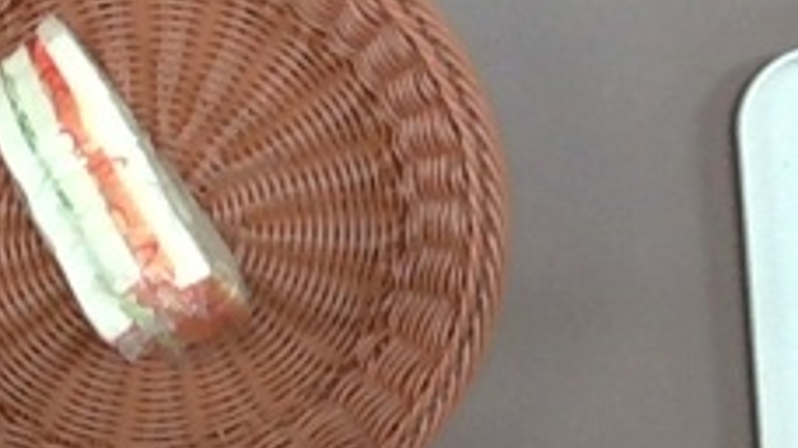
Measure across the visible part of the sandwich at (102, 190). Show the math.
Physical size ≈ 5.3 cm
Edge pixels: (40, 232), (157, 154)
Apparent size = √((157 - 40)² + (232 - 154)²) = 141 px
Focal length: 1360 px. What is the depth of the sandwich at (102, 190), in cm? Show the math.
Depth = focal length × physical size / apparent size = 1360 × 5.3 / 141 = 51.1 cm
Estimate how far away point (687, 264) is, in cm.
62.3
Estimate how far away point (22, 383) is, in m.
0.608
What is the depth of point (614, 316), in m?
0.626
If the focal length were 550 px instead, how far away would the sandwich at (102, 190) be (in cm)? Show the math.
Depth = focal length × physical size / apparent size = 550 × 5.3 / 141 = 20.7 cm
